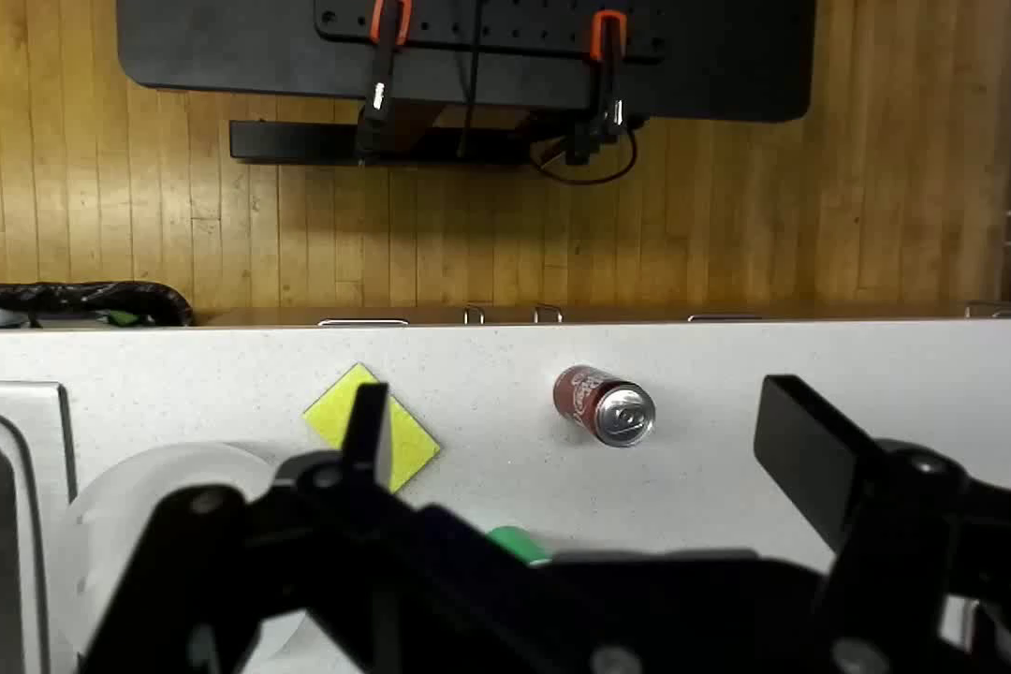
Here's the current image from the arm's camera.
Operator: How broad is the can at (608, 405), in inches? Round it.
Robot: 2
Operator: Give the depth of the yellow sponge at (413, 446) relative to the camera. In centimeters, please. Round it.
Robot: 63
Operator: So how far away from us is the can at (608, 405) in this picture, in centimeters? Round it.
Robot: 56
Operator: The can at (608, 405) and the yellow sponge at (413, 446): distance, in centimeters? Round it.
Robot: 18
